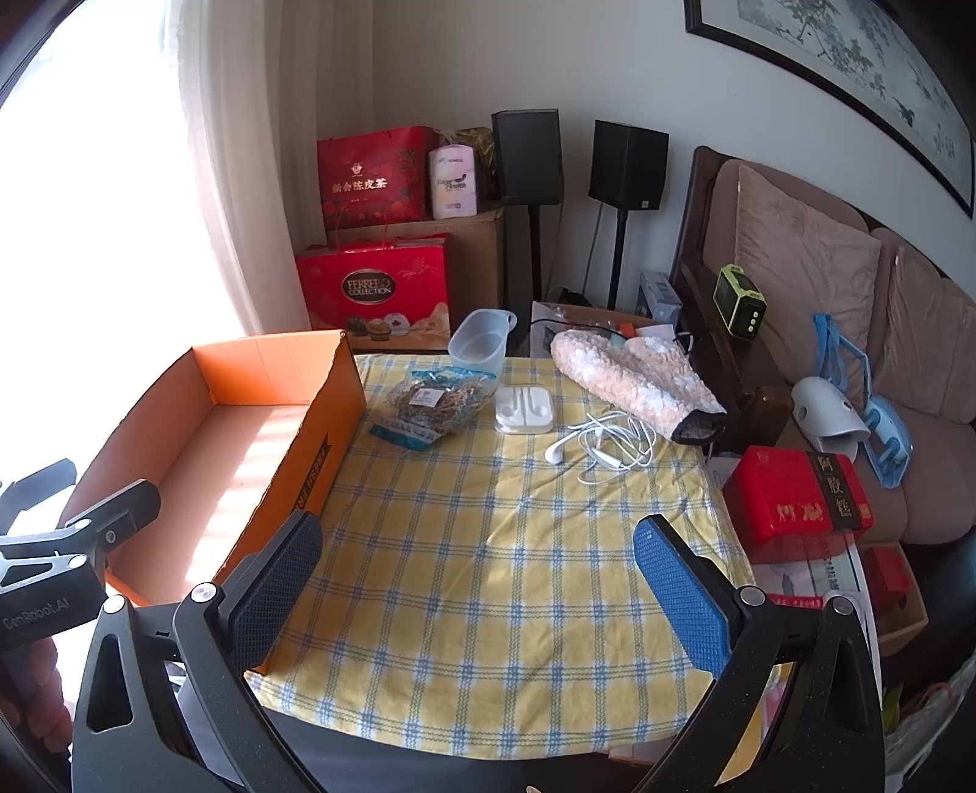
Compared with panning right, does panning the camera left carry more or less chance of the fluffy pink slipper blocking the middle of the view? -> Less
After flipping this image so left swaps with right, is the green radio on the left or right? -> Left
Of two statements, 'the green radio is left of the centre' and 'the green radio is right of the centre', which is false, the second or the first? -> The first
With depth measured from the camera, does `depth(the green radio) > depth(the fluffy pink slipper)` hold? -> Yes
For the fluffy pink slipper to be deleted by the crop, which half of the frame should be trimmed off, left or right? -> Right
